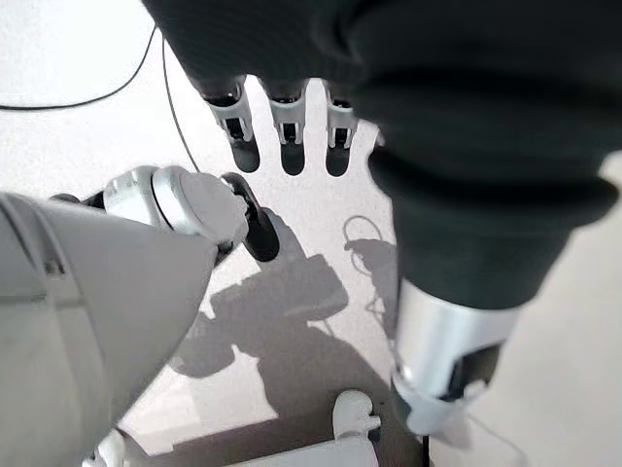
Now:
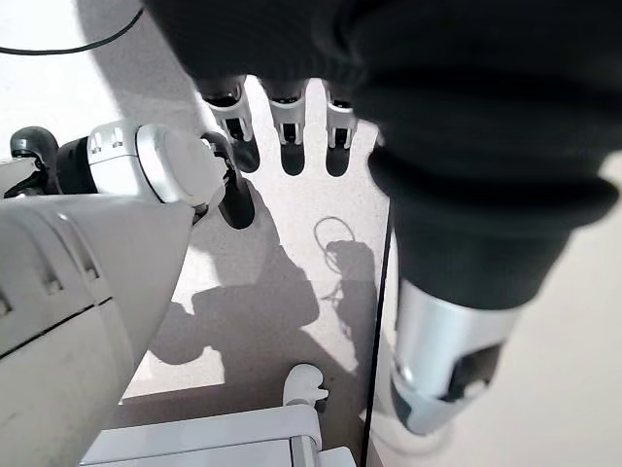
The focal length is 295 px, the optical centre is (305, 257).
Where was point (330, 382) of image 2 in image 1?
[381, 408]
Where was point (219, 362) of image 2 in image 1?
[263, 398]
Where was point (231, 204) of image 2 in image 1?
[253, 235]
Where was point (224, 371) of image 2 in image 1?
[269, 407]
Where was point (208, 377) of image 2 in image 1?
[254, 415]
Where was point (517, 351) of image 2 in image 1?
[601, 367]
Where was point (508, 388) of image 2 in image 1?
[596, 409]
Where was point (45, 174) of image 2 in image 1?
hidden
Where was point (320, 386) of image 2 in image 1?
[370, 414]
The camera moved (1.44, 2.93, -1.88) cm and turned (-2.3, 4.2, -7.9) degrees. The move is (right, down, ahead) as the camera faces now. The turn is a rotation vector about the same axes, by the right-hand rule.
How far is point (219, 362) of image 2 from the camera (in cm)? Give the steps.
In image 1: (263, 398)
Lens distortion: small
With the camera's turn undone = (263, 398) rotated by (2.3, -4.2, 7.9) degrees = (223, 377)
Disparity in y = 377 - 362 = 15 px
Pixels from centre = 377 - 257 = 120 px
Depth = (focal length · move down - pixels from centre · move ahead) / disparity = (295 · 2.93 - 120 · (-1.88)) / 15 = (864.35 - (-225.6)) / 15 = 1089.95 / 15 = 72.7 cm
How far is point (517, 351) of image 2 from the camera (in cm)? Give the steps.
In image 1: (601, 367)
Lens distortion: small
With the camera's turn undone = (601, 367) rotated by (2.3, -4.2, 7.9) degrees = (541, 382)
Disparity in y = 382 - 351 = 31 px
Pixels from centre = 382 - 257 = 125 px
Depth = (focal length · move down - pixels from centre · move ahead) / disparity = (295 · 2.93 - 125 · (-1.88)) / 31 = (864.35 - (-235)) / 31 = 1099.35 / 31 = 35.5 cm
